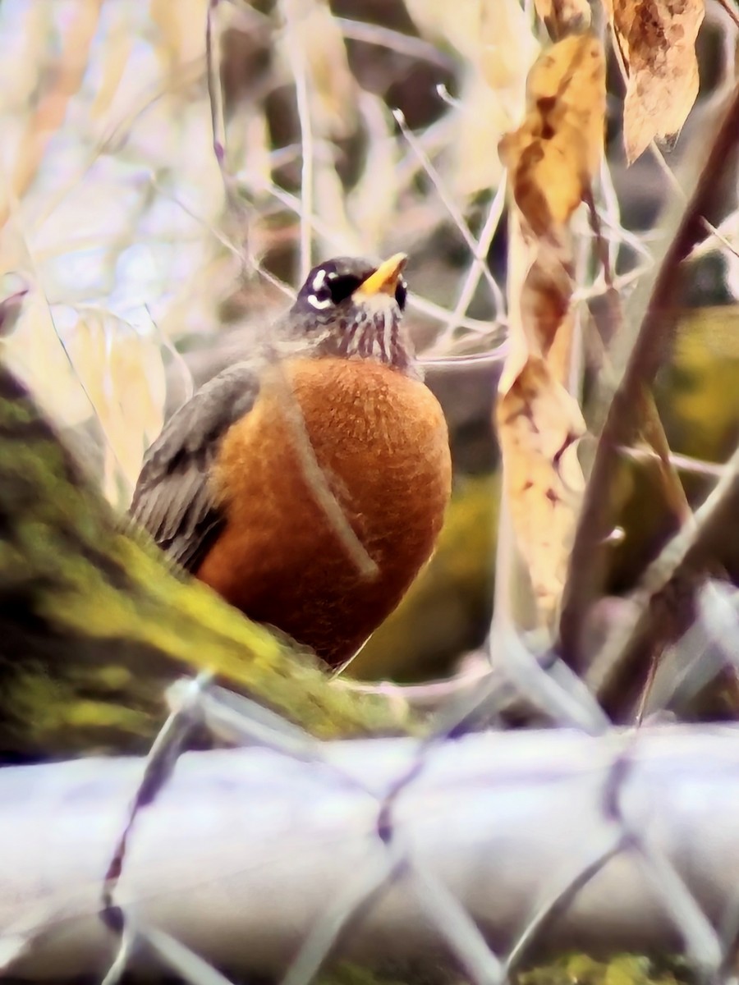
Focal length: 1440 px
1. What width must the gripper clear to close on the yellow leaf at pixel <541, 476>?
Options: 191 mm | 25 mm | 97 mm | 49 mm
25 mm
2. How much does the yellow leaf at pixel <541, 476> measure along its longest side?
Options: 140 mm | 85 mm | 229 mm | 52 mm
85 mm
